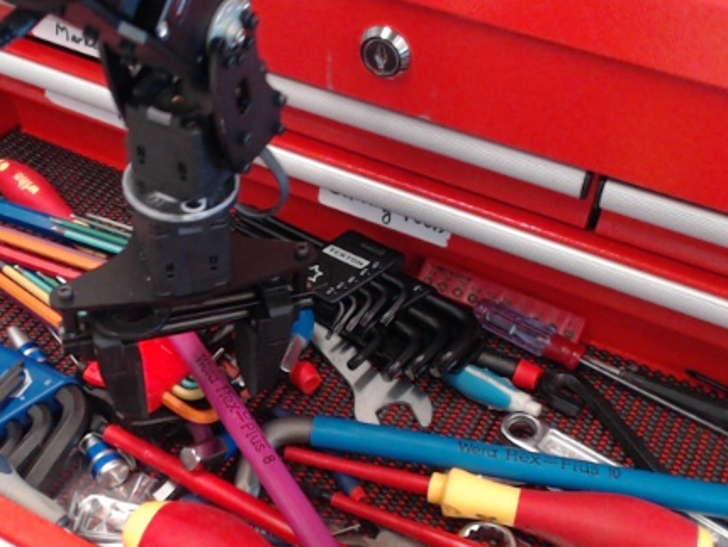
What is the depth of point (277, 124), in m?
0.36
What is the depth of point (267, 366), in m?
0.42
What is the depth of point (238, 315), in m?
0.41
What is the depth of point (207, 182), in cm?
34.2
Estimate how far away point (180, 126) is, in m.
0.33
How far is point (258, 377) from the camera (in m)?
0.43
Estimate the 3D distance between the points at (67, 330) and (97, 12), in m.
0.16
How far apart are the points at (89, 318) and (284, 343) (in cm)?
7.8
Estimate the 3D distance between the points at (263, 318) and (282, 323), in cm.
0.9
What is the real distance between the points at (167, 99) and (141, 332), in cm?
10.3
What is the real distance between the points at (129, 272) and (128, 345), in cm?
2.8
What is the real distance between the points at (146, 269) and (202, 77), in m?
0.11
